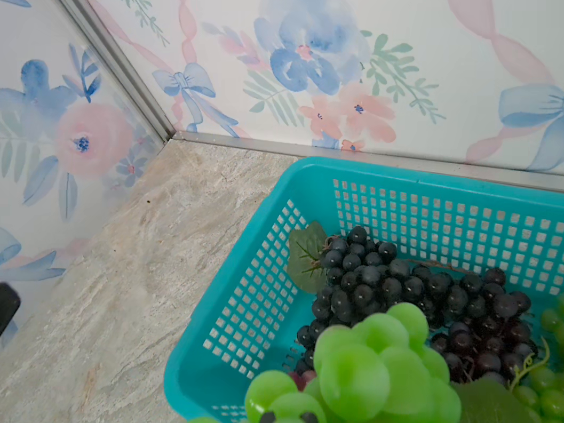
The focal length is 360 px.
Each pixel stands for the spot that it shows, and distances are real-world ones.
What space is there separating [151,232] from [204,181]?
4.59 inches

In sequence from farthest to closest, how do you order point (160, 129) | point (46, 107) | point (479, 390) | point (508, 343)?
1. point (160, 129)
2. point (46, 107)
3. point (508, 343)
4. point (479, 390)

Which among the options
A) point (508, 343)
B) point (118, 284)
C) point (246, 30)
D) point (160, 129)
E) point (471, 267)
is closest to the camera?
point (508, 343)

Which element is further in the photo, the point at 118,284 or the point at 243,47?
the point at 118,284

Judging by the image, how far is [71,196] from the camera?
2.180ft

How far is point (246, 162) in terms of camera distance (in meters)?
0.624

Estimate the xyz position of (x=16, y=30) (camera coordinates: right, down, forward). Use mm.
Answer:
(-390, -248, 567)

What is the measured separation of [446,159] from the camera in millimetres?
445

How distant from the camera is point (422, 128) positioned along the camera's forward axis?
1.418 ft

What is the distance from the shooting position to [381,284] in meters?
0.327

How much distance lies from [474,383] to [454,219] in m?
0.127

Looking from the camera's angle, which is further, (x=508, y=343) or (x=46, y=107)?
(x=46, y=107)

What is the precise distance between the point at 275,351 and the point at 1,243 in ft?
1.651

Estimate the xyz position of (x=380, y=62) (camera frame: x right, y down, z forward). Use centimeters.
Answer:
(11.0, -15.4, 40.0)

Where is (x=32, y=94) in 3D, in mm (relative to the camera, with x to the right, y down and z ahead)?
(-389, -170, 596)

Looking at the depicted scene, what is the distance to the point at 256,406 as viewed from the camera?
0.101m

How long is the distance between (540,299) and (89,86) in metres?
0.718

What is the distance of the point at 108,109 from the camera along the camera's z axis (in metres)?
0.684

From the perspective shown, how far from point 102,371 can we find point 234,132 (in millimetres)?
390

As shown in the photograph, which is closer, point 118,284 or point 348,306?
point 348,306

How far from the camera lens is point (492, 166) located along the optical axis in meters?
0.417

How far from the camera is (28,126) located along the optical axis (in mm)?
599

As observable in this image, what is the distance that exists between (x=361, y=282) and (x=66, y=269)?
0.517m
